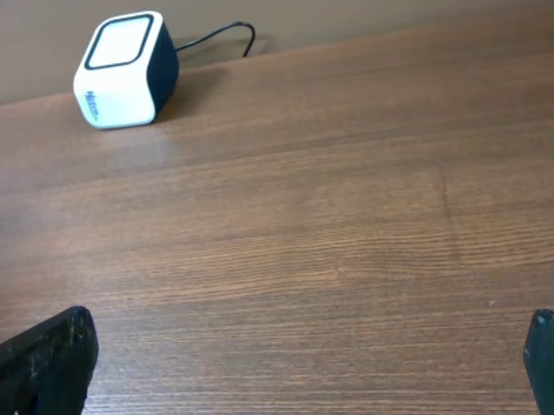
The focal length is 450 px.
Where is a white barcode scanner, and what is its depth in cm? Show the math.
Position in the image: (127, 72)
Edges: (74, 78), (178, 62)
Span in pixels = sqrt((178 - 74)**2 + (78 - 62)**2) = 105 px
True span ~ 11.4 cm
Distance = focal length * true span / span in pixels = 450 * 11.4 / 105 = 48.9 cm
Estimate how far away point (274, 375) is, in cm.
23.5
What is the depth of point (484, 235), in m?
0.281
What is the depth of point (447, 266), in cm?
26.8
